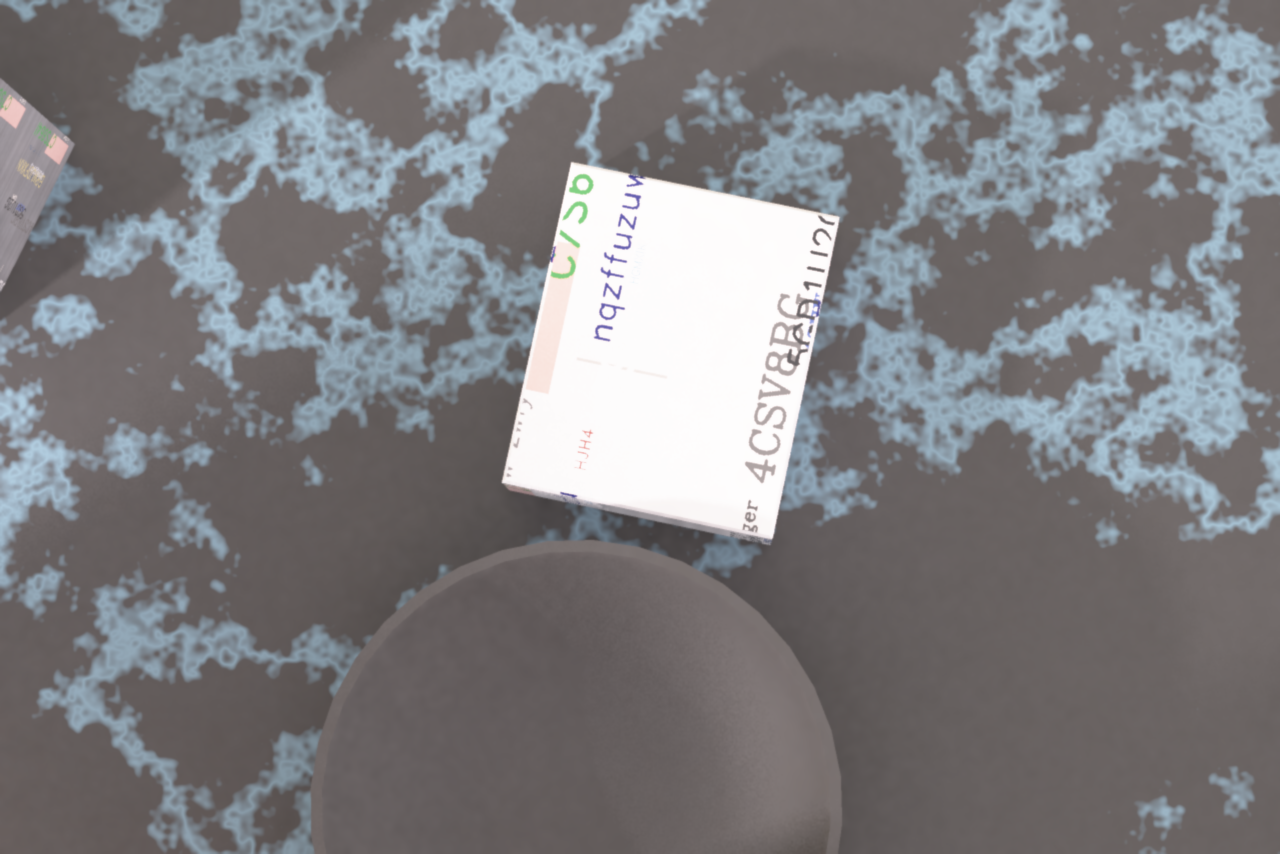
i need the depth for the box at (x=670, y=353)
That's 80.1cm.
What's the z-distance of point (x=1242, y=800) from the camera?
Maybe 81.2cm.
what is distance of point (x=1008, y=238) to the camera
82.9cm.
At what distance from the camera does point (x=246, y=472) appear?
It's about 82.9cm away.
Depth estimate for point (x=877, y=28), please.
The camera is 83.6cm from point (x=877, y=28).
